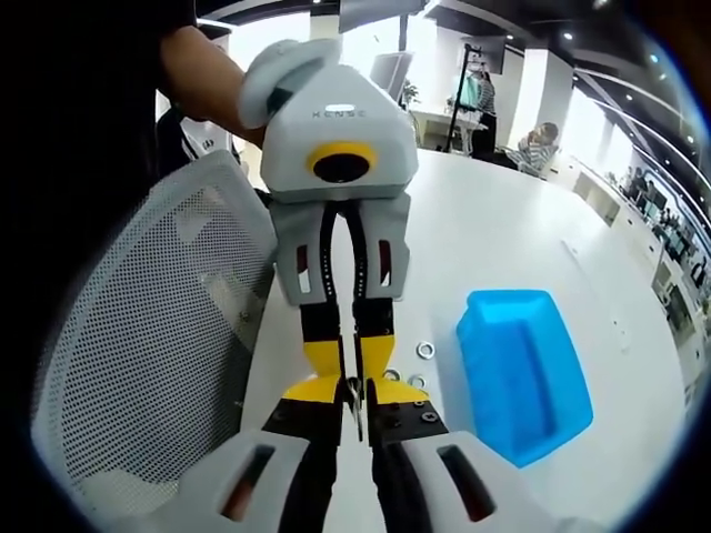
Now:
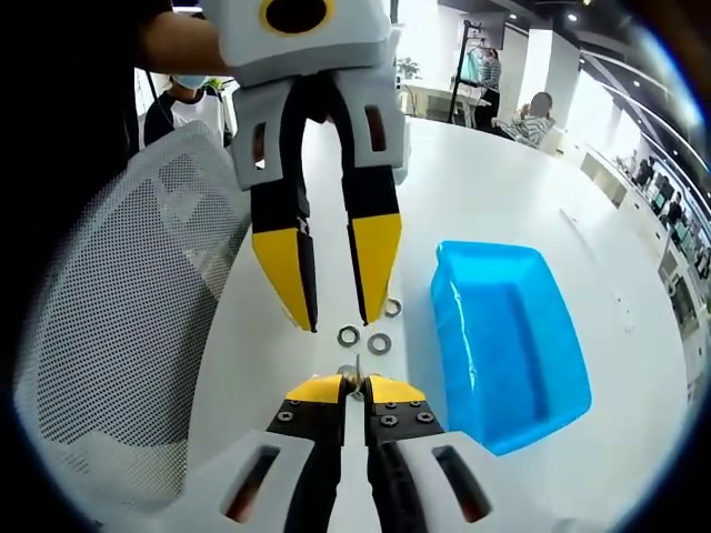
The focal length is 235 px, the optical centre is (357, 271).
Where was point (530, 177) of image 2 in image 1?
[533, 209]
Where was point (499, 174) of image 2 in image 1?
[505, 210]
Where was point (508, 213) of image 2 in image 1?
[516, 251]
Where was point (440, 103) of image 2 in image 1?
[439, 127]
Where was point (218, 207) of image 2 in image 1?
[245, 242]
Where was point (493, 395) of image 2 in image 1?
[511, 418]
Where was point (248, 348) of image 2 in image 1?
hidden
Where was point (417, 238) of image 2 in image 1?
[440, 280]
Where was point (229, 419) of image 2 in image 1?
hidden
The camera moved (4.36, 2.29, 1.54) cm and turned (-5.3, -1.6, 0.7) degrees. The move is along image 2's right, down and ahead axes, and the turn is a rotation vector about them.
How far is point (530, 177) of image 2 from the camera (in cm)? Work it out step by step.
In image 1: (533, 209)
Lens distortion: too large to triangulate
Depth: about 43.0 cm
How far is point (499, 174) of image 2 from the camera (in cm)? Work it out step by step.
In image 1: (505, 210)
Lens distortion: too large to triangulate
Depth: about 40.4 cm
